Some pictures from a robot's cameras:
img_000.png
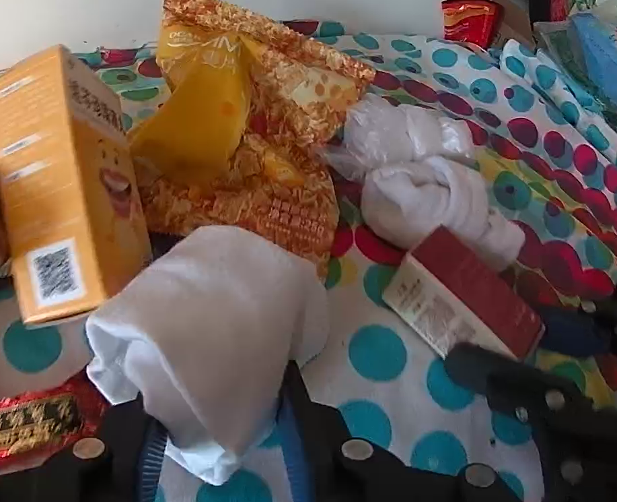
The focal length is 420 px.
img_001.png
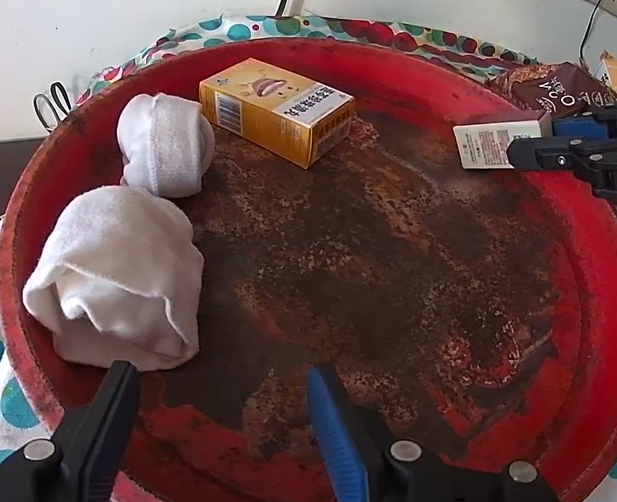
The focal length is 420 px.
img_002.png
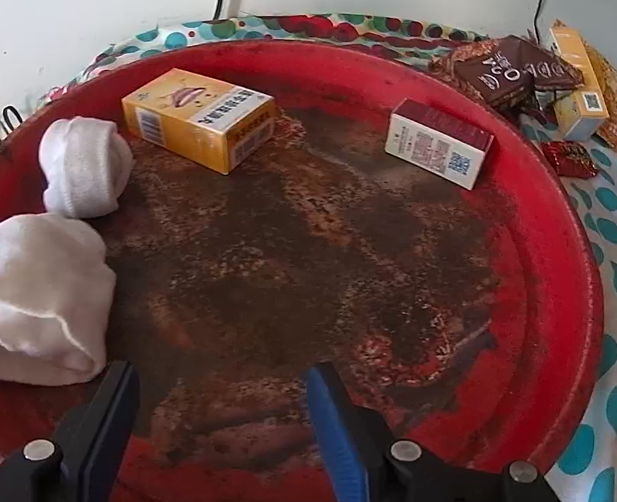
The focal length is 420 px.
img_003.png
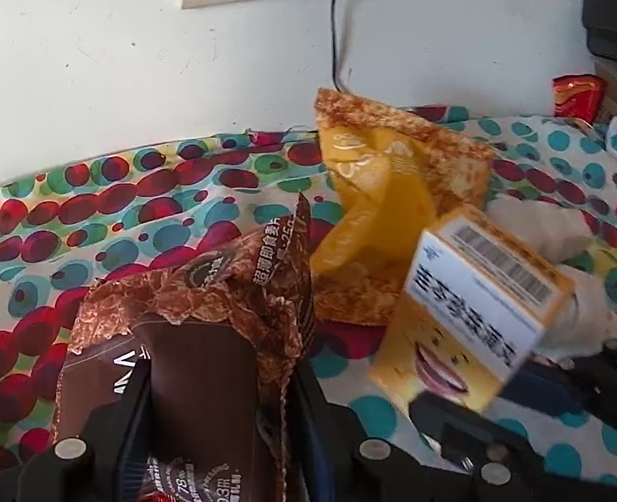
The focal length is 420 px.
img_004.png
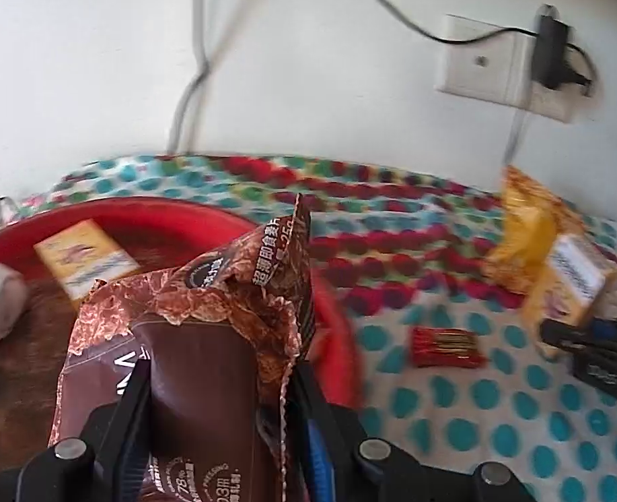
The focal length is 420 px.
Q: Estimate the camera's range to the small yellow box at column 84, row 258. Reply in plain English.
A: In camera coordinates, the small yellow box at column 84, row 258 has a depth of 27.8 centimetres.
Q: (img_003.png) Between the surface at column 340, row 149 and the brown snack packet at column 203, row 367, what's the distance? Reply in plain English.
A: The distance separating the surface at column 340, row 149 and the brown snack packet at column 203, row 367 is roughly 15.2 centimetres.
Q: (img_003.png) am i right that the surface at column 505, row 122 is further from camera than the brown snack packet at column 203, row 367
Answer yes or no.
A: Yes.
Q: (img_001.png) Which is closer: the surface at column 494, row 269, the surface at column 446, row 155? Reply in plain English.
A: Looking at the surface at column 494, row 269 and the surface at column 446, row 155, the camera sits closer to the surface at column 494, row 269.
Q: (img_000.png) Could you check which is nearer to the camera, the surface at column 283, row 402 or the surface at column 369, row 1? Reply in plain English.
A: Of the surface at column 283, row 402 and the surface at column 369, row 1, the one in front from the camera's view is the surface at column 283, row 402.
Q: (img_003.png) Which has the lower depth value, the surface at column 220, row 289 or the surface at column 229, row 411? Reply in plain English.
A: From the camera's viewpoint, the closer of the surface at column 220, row 289 and the surface at column 229, row 411 is the surface at column 229, row 411.
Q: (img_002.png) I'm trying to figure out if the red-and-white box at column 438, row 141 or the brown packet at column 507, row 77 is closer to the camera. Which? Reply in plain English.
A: Of the red-and-white box at column 438, row 141 and the brown packet at column 507, row 77, the camera is closer to the red-and-white box.
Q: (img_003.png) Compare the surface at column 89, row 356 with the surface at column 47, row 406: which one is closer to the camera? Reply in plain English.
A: In the comparison between the surface at column 89, row 356 and the surface at column 47, row 406, the closer to the camera is the surface at column 89, row 356.
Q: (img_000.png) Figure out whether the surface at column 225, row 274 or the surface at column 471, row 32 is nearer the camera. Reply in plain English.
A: Comparing how far the surface at column 471, row 32 and the surface at column 225, row 274 are from the camera, the nearer is the surface at column 225, row 274.
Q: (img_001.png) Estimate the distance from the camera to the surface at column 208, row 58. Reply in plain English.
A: The surface at column 208, row 58 appears at a camera distance of 26.0 centimetres.
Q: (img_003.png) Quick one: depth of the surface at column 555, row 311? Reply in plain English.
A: Seen from the camera, the surface at column 555, row 311 lies at a depth of 10.7 centimetres.
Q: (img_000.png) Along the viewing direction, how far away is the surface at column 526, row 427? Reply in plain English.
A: Along the camera's viewing axis, the surface at column 526, row 427 is 14.9 centimetres out.
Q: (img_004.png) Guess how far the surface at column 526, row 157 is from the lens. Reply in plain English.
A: Measured from the camera, the surface at column 526, row 157 is 45.1 centimetres away.
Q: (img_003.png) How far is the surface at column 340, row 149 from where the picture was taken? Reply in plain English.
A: The depth of the surface at column 340, row 149 is 21.7 centimetres.
